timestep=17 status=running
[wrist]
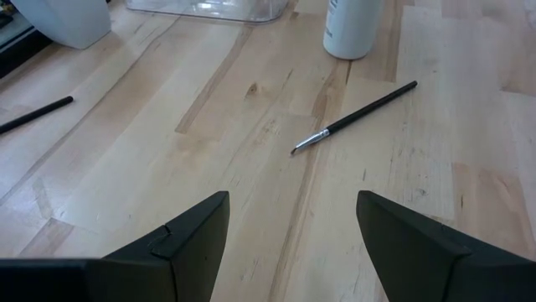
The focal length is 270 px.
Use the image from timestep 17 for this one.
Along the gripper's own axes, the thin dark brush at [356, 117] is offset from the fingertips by 5.9 cm right, 0.8 cm up and 12.0 cm forward.
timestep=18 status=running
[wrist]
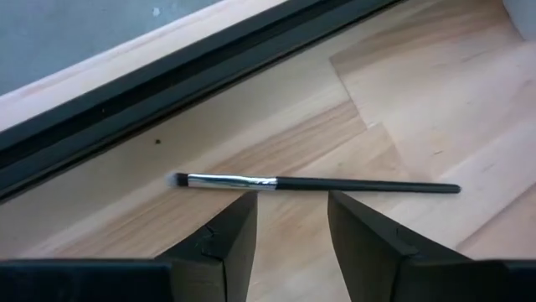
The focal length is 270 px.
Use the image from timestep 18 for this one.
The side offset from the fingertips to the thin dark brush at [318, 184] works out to 1.4 cm right.
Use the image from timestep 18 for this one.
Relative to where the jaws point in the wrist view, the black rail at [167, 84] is 4.4 cm up.
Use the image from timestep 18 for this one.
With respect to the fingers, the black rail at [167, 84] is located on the left.
